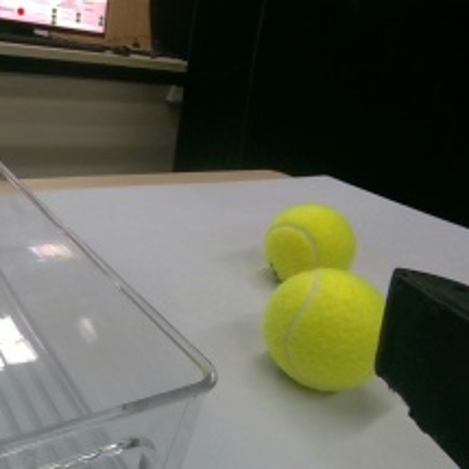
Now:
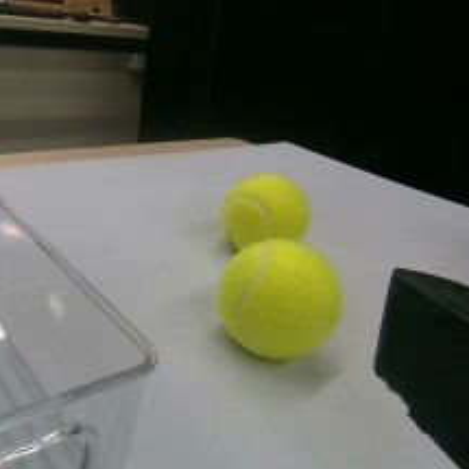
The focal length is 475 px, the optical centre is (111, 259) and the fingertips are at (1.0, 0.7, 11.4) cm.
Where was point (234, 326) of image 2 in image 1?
[281, 354]
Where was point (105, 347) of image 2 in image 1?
[162, 364]
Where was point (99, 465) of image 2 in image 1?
out of view
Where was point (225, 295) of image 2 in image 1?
[272, 322]
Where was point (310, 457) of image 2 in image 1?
out of view
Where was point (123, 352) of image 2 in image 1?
[181, 369]
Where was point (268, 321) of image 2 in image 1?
[317, 350]
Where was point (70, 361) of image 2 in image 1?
[118, 379]
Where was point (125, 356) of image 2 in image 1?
[183, 373]
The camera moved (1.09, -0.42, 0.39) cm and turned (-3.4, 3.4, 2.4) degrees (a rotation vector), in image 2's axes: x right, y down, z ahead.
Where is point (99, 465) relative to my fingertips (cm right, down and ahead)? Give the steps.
Same point in image 1: out of view, so can't triangulate
Depth ≈ 16.0 cm
Right of the camera = (x - centre x) * depth / focal length = (99 - 111) * 16.0 / 475 = -0.4 cm
Down from the camera = (y - centre y) * depth / focal length = (465 - 259) * 16.0 / 475 = 6.9 cm
From the fingertips = (right, down, depth) - fingertips = (-0.4, 6.9, 16.0) - (1.0, 0.7, 11.4) = (-1.4, 6.2, 4.6) cm
Between the fingers? no
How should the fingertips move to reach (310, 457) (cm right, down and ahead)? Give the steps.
Same point in image 1: out of view, so can't triangulate
Depth ≈ 21.3 cm
Right of the camera = (x - centre x) * depth / focal length = (310 - 111) * 21.3 / 475 = 8.9 cm
Down from the camera = (y - centre y) * depth / focal length = (457 - 259) * 21.3 / 475 = 8.9 cm
From the fingertips = (right, down, depth) - fingertips = (8.9, 8.9, 21.3) - (1.0, 0.7, 11.4) = (7.9, 8.2, 9.9) cm
Between the fingers? no
